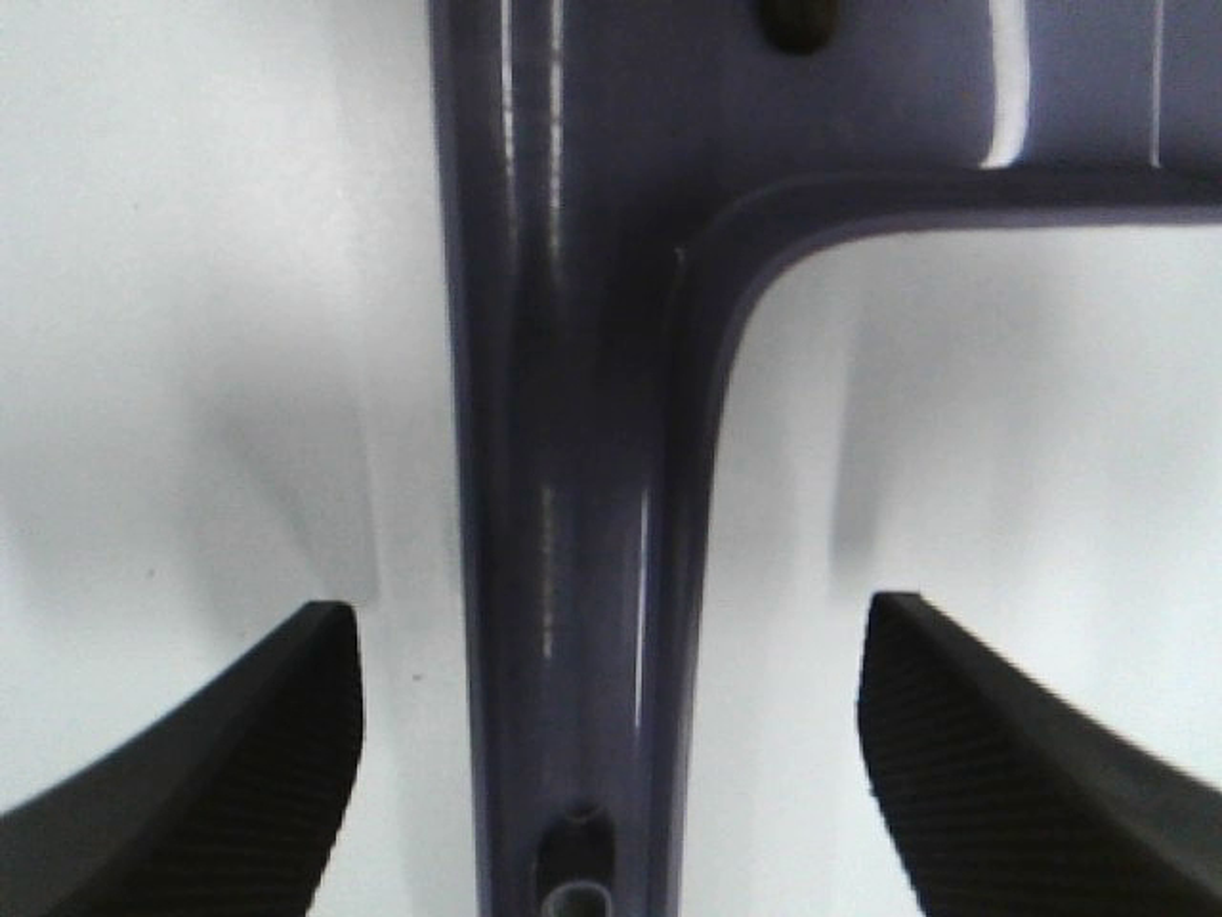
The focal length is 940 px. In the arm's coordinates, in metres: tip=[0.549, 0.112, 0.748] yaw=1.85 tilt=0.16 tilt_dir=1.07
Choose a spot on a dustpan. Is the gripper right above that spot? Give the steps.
Dustpan: pixel (571, 480)
Going straight down, the gripper lands at: (590, 573)
Offset right in the image ~ -0.002 m
Offset up in the image ~ 0.014 m
Image right, in the arm's axes = (cos(yaw), sin(yaw)) = (cos(1.85), sin(1.85)) = (-0.276, 0.961)
Image up, in the arm's axes = (-sin(yaw), cos(yaw)) = (-0.961, -0.276)
Move = offset right * image right + offset up * image up = -0.002 * (-0.276, 0.961) + 0.014 * (-0.961, -0.276) = (-0.013, -0.006) m
Goal = tip + move = (0.549, 0.112) + (-0.013, -0.006) = (0.536, 0.106) m
Distance to move = sqrt((-0.013)**2 + (-0.006)**2) = 0.014 m
Lined up (within 0.02 m)? 0.014 < 0.02, so yes
